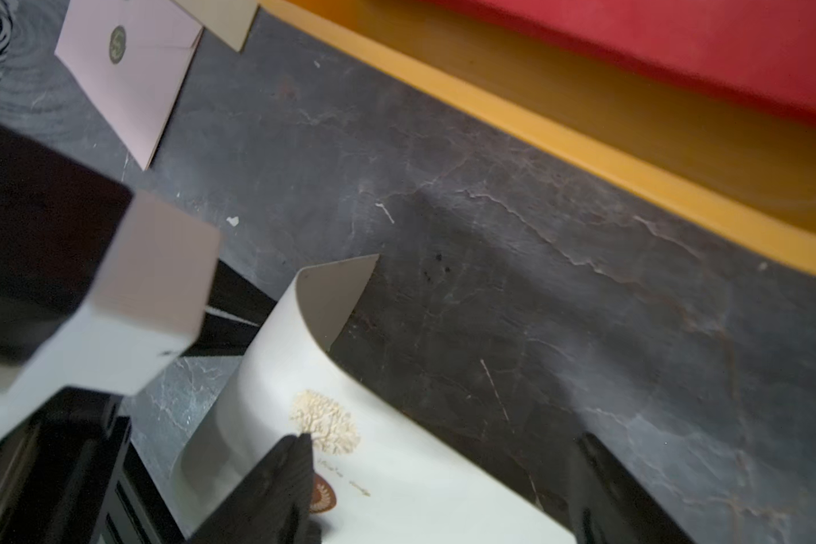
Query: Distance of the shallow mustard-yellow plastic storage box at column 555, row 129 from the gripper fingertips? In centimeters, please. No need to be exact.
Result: 8 cm
